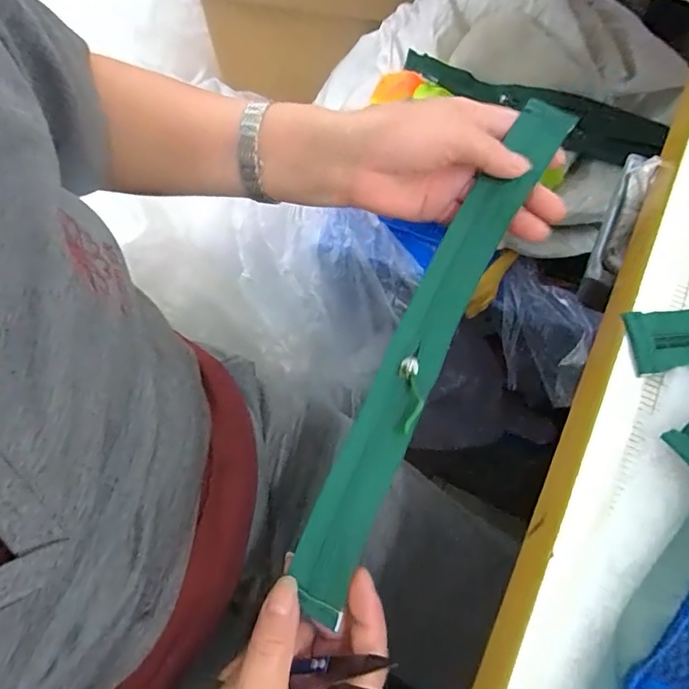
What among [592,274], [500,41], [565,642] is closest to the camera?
[565,642]

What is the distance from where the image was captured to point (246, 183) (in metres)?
0.306

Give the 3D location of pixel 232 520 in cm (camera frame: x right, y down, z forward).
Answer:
(-7.0, 11.1, 30.7)

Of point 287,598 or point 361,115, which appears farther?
point 361,115

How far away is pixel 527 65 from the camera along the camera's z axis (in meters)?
0.529

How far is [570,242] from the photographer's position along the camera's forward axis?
1.703 ft

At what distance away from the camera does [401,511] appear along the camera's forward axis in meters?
0.359

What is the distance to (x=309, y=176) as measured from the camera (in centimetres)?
28.8

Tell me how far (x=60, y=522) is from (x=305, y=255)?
42.7 cm

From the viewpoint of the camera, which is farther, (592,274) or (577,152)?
(577,152)

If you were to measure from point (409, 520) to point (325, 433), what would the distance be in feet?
0.293

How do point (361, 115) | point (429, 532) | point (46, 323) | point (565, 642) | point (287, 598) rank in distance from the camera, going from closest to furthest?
point (46, 323) → point (565, 642) → point (287, 598) → point (361, 115) → point (429, 532)

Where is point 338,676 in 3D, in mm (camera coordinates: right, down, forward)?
(-2, 145, 214)

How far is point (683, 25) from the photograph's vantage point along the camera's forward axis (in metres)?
0.544

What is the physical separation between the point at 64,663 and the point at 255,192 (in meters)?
0.264

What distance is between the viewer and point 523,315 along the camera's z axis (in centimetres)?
52.7

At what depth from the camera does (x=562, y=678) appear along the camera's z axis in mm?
184

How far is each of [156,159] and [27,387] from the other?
19.8 centimetres

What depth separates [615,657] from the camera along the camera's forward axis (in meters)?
0.184

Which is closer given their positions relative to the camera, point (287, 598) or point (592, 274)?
point (287, 598)

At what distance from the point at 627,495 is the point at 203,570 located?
8.98 inches

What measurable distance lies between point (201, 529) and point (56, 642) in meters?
0.092

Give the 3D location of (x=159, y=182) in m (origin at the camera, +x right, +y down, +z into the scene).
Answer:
(-0.123, -0.107, 0.325)
